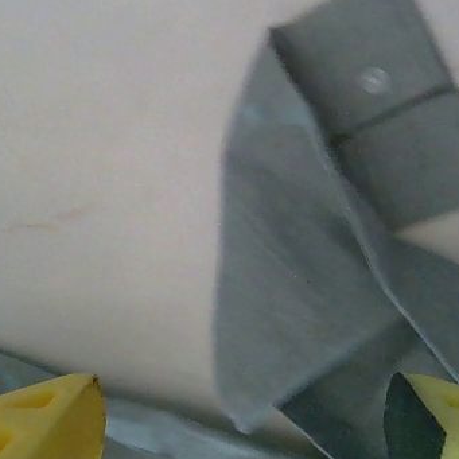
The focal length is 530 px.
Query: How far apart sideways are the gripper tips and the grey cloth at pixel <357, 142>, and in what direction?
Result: 5.1 centimetres to the right
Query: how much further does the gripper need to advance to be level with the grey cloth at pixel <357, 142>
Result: 16.3 centimetres
